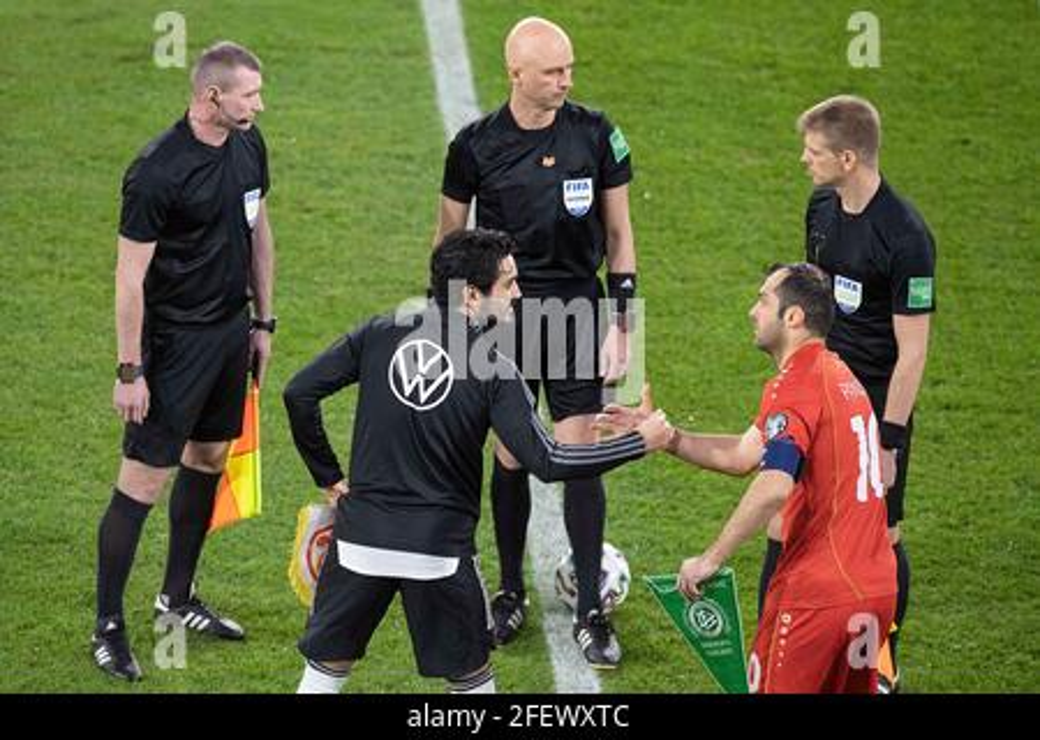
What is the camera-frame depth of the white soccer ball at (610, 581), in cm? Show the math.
Opposite edges: (555, 578), (632, 578)
Actual size across the line of sight: about 30.2 cm
Size in pixels = 632 - 555 = 77 px
Focal length: about 4280 px
Depth = focal length * actual size / size in pixels = 4280 * 30.2 / 77 = 1678.6 cm
